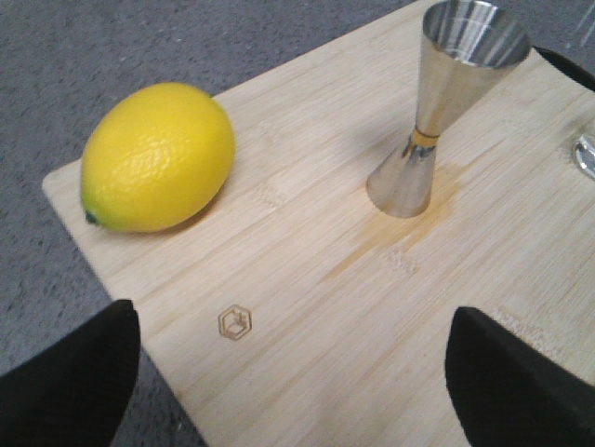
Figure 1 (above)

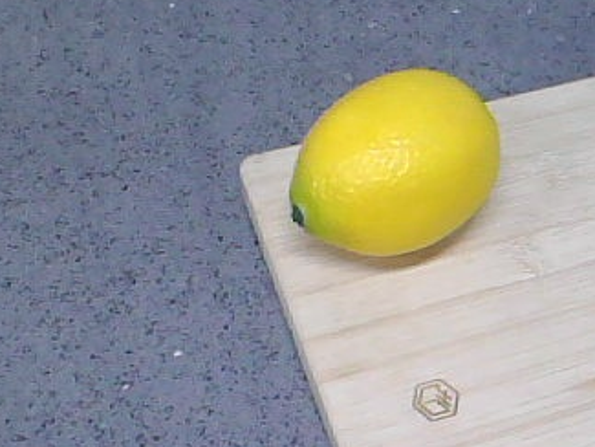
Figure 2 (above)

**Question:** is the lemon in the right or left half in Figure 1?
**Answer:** left

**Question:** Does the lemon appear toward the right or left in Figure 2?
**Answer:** right

